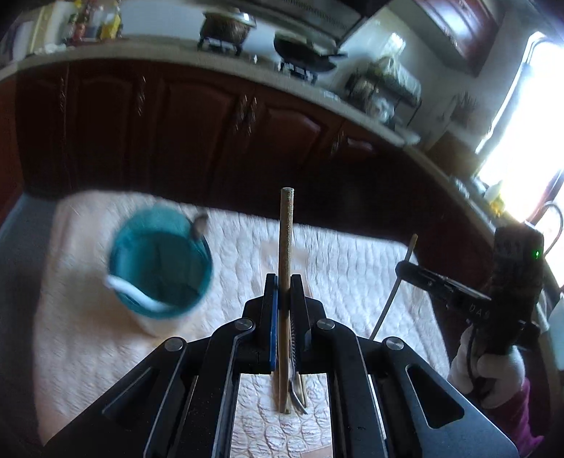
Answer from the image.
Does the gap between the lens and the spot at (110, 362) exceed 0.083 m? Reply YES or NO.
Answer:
YES.
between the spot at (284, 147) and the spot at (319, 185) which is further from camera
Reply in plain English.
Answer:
Comparing how far the spot at (284, 147) and the spot at (319, 185) are from the camera, the farther is the spot at (319, 185).
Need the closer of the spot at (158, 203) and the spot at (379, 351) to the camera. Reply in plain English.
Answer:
When the spot at (158, 203) and the spot at (379, 351) are compared by distance to the camera, the closer is the spot at (379, 351).
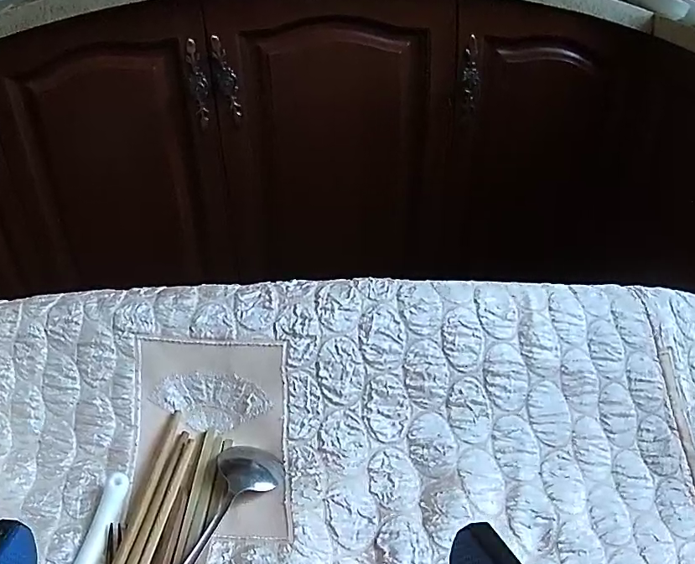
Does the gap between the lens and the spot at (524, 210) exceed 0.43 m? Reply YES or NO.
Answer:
YES.
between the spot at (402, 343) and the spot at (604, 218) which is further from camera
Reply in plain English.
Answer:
Comparing how far the spot at (402, 343) and the spot at (604, 218) are from the camera, the farther is the spot at (604, 218).
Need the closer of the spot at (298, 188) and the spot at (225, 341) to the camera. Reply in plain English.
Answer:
When the spot at (298, 188) and the spot at (225, 341) are compared by distance to the camera, the closer is the spot at (225, 341).
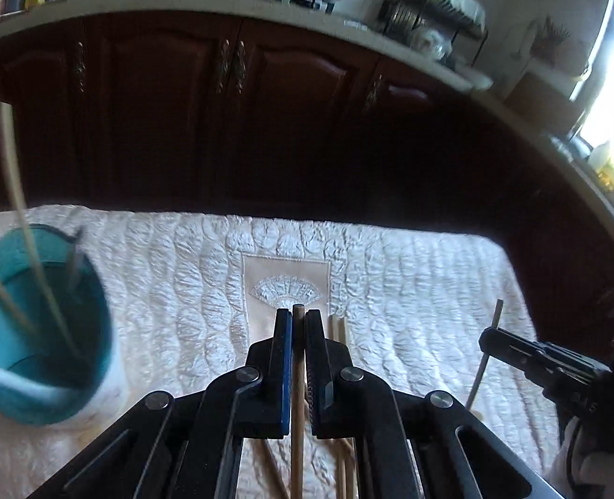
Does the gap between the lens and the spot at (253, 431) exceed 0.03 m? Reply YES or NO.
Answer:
YES.
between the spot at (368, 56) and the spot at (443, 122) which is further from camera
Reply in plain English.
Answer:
Comparing how far the spot at (368, 56) and the spot at (443, 122) are from the camera, the farther is the spot at (443, 122).
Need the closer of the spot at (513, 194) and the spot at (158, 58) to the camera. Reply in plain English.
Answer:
When the spot at (513, 194) and the spot at (158, 58) are compared by distance to the camera, the closer is the spot at (158, 58).
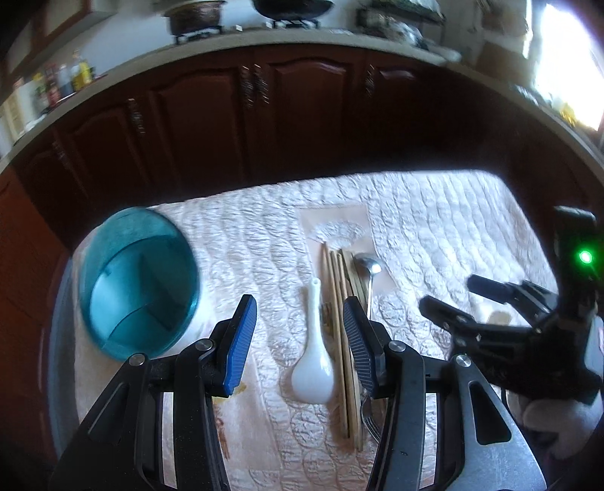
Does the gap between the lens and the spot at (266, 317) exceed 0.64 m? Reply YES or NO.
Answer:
NO.
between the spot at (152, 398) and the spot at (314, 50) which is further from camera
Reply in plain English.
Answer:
Comparing how far the spot at (152, 398) and the spot at (314, 50) are from the camera, the farther is the spot at (314, 50).
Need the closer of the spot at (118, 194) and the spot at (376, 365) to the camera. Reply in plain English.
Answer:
When the spot at (118, 194) and the spot at (376, 365) are compared by distance to the camera, the closer is the spot at (376, 365).
